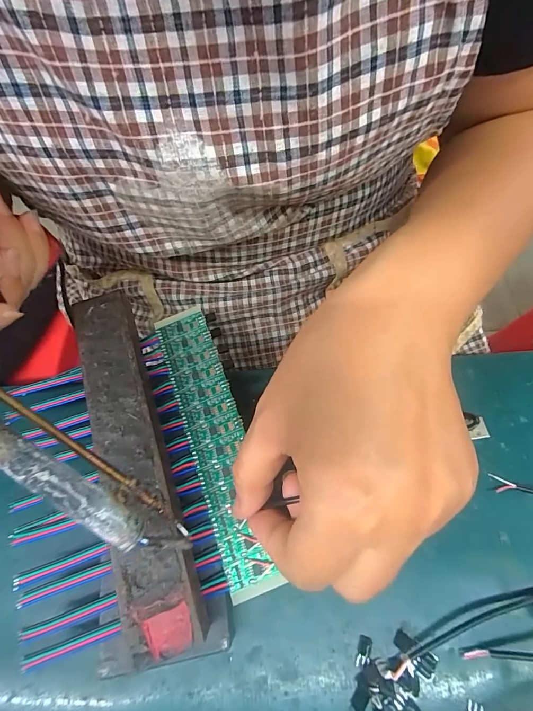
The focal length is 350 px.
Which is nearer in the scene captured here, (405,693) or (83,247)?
(405,693)

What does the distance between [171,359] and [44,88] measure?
138 mm

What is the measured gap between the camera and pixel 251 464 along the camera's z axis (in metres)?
0.152

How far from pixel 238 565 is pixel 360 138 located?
8.00 inches

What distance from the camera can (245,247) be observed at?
0.238m

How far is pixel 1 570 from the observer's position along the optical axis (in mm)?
190

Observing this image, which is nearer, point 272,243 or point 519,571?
point 519,571

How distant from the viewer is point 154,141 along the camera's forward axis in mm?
140

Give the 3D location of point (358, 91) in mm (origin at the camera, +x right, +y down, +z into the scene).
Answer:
(35, -100, 133)

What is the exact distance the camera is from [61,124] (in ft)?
0.469

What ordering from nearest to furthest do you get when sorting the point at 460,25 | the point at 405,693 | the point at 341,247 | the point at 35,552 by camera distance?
the point at 460,25
the point at 405,693
the point at 35,552
the point at 341,247

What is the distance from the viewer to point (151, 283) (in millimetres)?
260

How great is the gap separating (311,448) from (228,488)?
0.085 meters

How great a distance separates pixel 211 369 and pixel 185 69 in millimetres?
142

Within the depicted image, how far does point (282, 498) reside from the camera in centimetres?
16.0

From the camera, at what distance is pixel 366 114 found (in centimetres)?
14.1

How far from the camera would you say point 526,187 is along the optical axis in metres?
0.184

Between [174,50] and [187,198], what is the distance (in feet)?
0.173

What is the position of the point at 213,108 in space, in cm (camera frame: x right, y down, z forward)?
(-2.0, -9.6, 13.7)

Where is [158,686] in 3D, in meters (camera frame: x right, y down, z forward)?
(-0.051, 0.156, 0.166)

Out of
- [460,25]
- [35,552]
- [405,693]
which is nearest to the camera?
[460,25]

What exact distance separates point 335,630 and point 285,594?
0.093 ft
